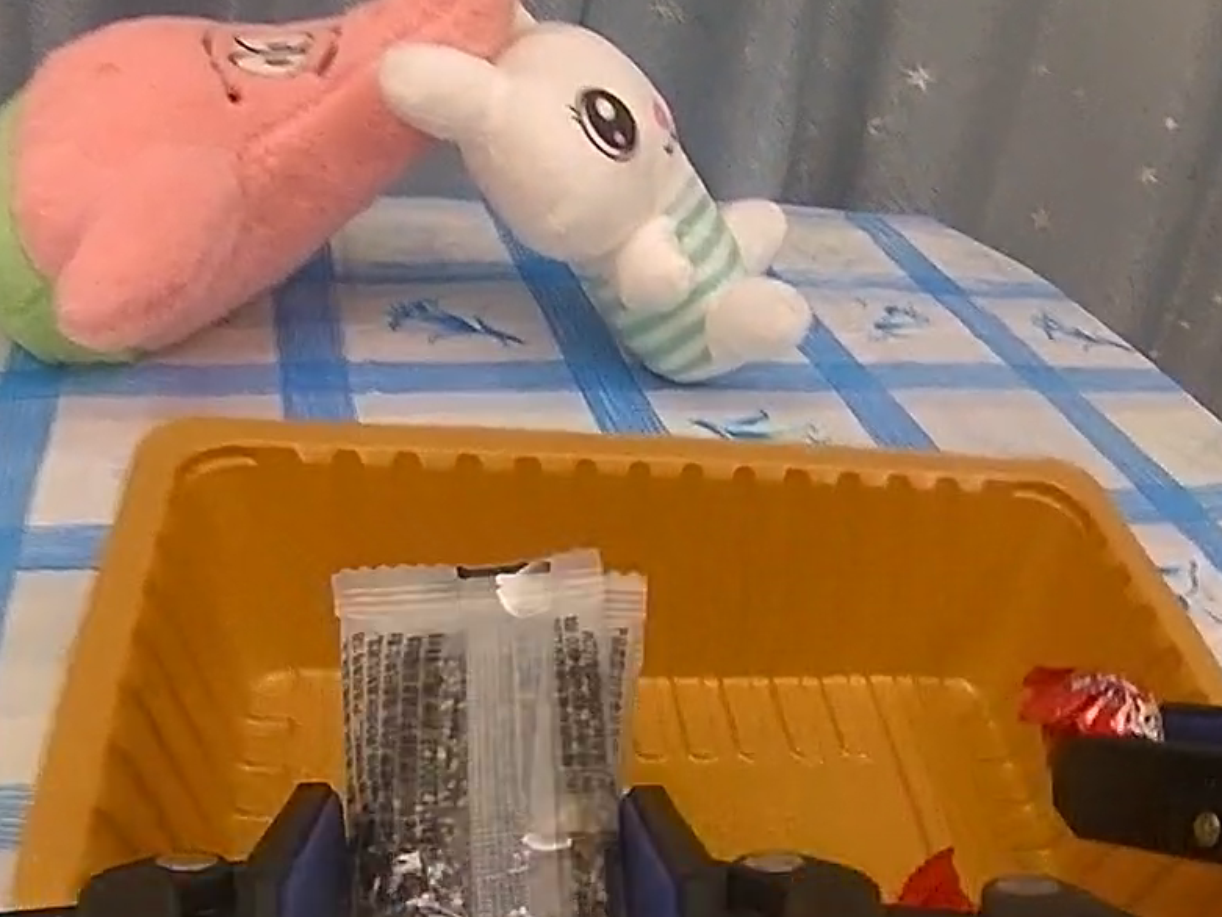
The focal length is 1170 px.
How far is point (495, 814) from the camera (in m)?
0.146
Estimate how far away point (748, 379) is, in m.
0.493
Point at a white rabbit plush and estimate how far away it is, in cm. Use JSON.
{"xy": [564, 133], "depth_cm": 40.1}
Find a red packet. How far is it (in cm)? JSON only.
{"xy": [1060, 698], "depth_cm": 18.8}
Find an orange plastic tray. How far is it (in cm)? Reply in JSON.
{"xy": [850, 614], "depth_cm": 32.3}
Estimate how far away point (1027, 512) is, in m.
0.312
